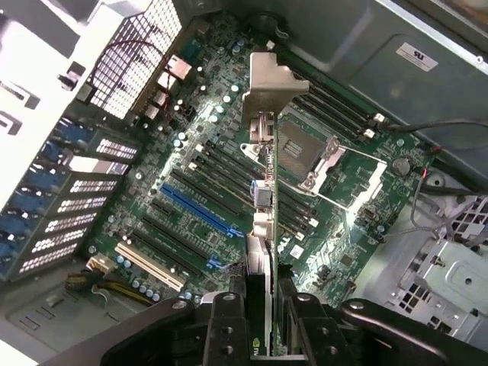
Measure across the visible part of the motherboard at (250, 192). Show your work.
Physical span ≈ 29.2 cm
Edge pixels: (145, 130), (366, 261)
Span in pixels = √((366 - 145)² + (261 - 130)²) = 257 px
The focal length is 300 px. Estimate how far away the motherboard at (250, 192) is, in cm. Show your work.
Distance from the camera = focal length × physical span / span in pixels = 300 × 29.2 / 257 = 34.1 cm
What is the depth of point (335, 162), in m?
0.326
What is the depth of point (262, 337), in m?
0.127
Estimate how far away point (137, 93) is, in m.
0.296
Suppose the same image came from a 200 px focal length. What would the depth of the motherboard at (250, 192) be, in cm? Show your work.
Distance from the camera = focal length × physical span / span in pixels = 200 × 29.2 / 257 = 22.7 cm
